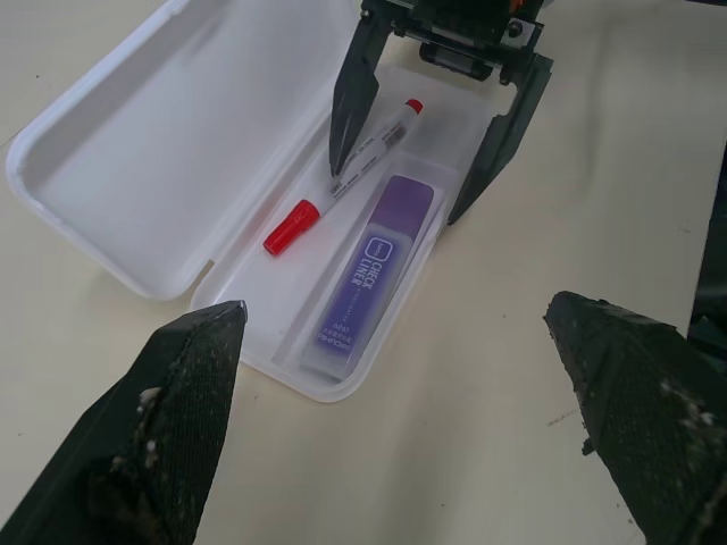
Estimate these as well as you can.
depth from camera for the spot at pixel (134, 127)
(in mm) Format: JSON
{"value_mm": 193}
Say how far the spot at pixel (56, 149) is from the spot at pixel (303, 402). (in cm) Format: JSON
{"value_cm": 15.0}
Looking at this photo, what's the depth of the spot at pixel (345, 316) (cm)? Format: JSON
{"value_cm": 21.9}
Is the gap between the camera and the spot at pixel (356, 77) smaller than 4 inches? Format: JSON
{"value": false}
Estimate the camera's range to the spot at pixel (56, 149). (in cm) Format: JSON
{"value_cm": 16.7}
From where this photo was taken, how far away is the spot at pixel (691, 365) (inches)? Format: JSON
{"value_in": 2.6}
